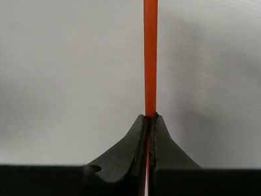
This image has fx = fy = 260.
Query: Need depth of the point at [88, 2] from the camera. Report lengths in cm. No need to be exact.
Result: Looks like 20 centimeters.
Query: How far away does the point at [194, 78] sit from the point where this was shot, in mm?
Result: Close to 188 millimeters.
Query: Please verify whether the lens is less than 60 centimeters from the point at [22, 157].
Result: yes
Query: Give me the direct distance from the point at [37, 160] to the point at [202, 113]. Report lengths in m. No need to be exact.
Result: Best guess: 0.18 meters.
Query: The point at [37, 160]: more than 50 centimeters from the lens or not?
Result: no
